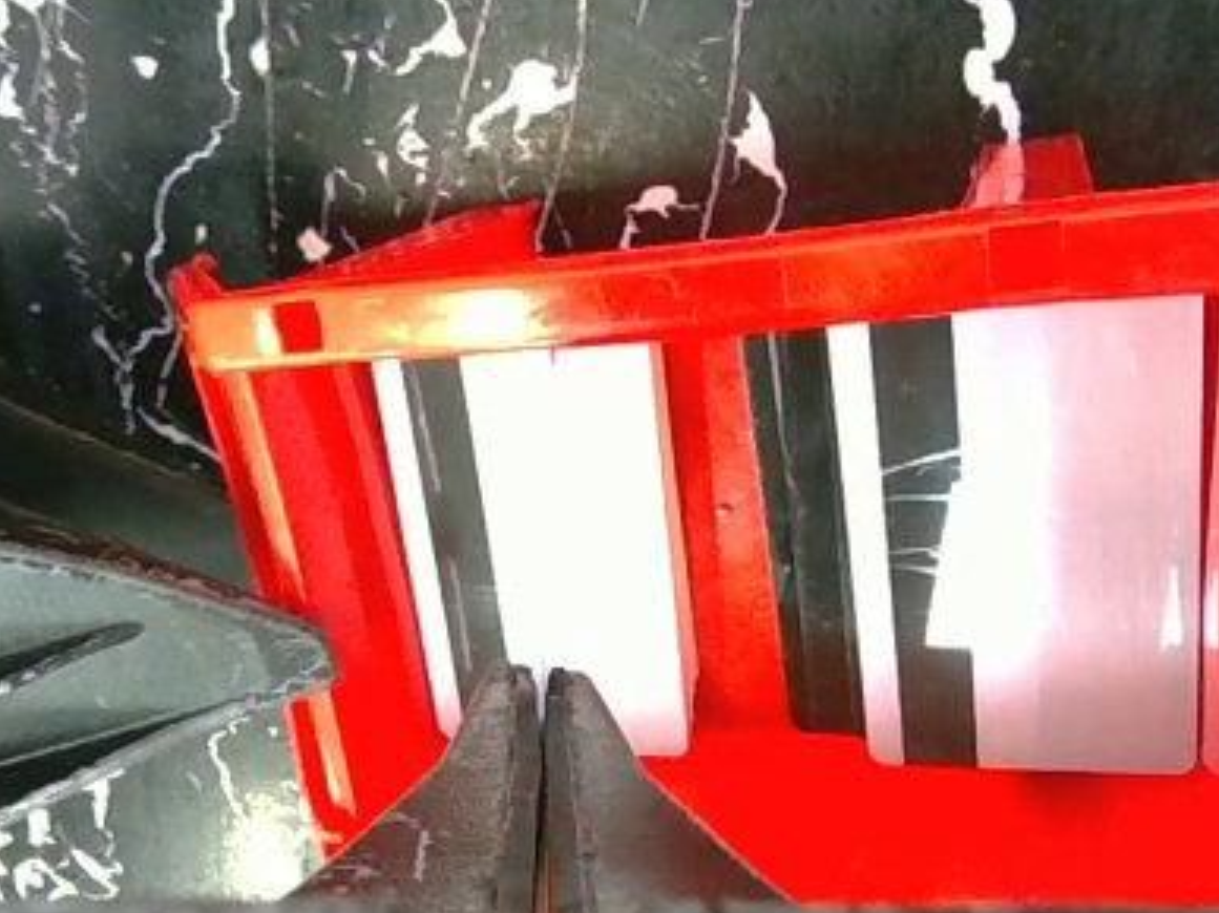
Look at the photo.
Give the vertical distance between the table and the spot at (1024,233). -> 8.2cm
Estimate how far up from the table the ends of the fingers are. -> 9.6cm
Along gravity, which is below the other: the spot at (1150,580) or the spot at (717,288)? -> The spot at (1150,580)
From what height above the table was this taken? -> 21.8cm
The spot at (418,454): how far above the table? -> 2.6cm
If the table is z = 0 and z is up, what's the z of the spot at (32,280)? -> 0.0cm
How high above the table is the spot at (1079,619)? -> 2.4cm
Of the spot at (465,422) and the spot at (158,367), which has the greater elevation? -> The spot at (465,422)
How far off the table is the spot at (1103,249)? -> 8.2cm
